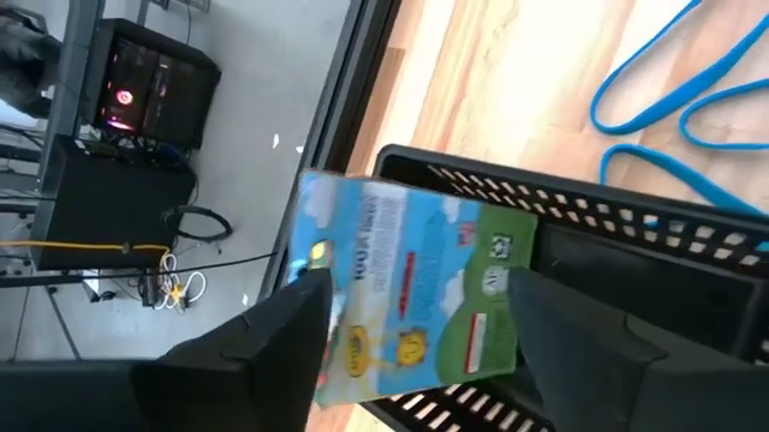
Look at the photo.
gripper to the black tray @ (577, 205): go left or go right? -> right
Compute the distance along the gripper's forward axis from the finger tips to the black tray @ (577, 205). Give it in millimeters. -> roughly 34 mm
